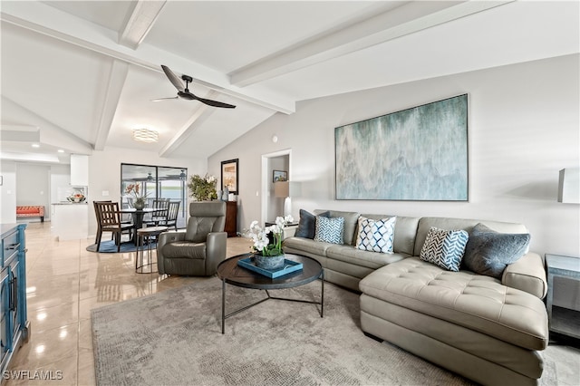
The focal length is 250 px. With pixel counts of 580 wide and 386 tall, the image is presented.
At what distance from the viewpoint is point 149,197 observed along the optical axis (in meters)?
7.48

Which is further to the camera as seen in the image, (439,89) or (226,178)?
(226,178)

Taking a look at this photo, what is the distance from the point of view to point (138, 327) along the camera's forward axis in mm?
2170

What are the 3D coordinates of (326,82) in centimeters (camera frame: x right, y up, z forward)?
(55, 167, 377)

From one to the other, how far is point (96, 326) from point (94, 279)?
151 centimetres

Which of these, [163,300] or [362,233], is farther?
[362,233]

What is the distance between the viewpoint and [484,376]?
1.52m

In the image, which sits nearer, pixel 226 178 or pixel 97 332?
pixel 97 332

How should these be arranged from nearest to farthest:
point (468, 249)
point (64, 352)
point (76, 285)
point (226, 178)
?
point (64, 352), point (468, 249), point (76, 285), point (226, 178)

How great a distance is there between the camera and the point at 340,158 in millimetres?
4258

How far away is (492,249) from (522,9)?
191cm

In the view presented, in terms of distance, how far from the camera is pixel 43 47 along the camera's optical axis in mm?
2912

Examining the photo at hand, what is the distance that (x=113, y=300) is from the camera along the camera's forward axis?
273 cm

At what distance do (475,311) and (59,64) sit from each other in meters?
5.06

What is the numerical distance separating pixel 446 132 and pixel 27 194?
13.2 metres

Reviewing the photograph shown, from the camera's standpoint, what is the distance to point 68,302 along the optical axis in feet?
8.79

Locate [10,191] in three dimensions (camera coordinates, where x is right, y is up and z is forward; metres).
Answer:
(-9.19, 0.04, 8.25)

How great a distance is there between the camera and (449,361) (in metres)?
1.65

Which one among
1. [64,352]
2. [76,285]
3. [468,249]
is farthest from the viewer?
[76,285]

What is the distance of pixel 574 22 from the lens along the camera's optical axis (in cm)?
203

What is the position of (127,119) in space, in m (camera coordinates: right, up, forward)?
(-3.26, 1.48, 5.03)

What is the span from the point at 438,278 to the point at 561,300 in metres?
1.42

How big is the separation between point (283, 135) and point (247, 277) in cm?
372
